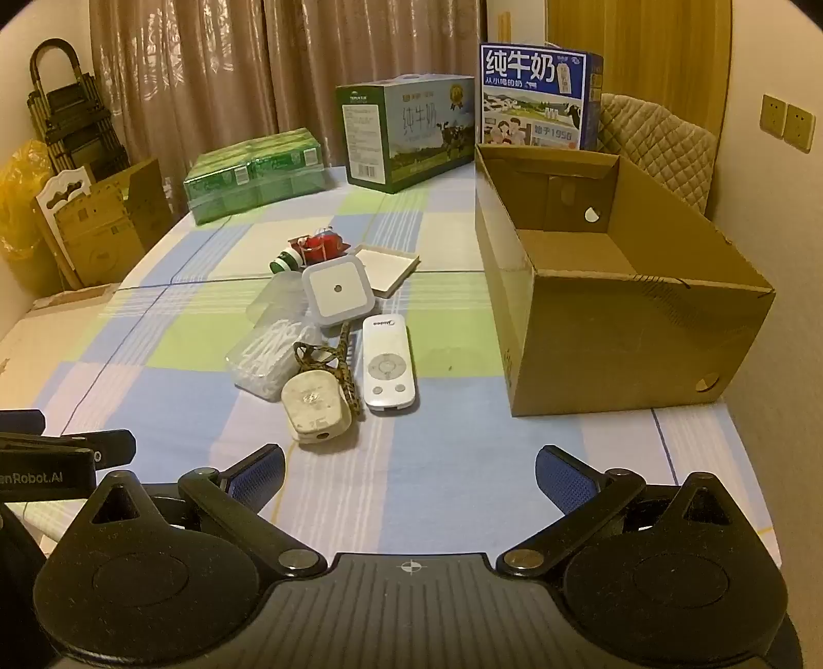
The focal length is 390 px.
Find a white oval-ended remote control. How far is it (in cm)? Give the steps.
Location: (387, 356)
Endpoints: (363, 363), (411, 360)
Span in the image = sqrt((411 - 363)**2 + (363 - 360)**2) = 48 px
Physical span ~ 4.1 cm
Distance from the camera = focal length * physical span / span in the image = 390 * 4.1 / 48 = 33.3 cm
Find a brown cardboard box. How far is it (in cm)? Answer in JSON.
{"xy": [638, 307], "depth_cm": 21.4}
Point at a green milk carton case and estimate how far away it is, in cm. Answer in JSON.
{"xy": [410, 126], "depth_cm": 59.0}
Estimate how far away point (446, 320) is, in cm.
38.7
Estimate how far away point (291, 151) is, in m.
0.603
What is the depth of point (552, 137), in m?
0.593
